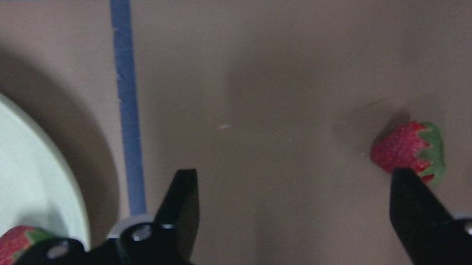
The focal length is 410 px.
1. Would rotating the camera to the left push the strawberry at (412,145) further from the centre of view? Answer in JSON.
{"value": "yes"}
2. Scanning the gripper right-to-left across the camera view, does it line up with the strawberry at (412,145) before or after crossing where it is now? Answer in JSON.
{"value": "before"}
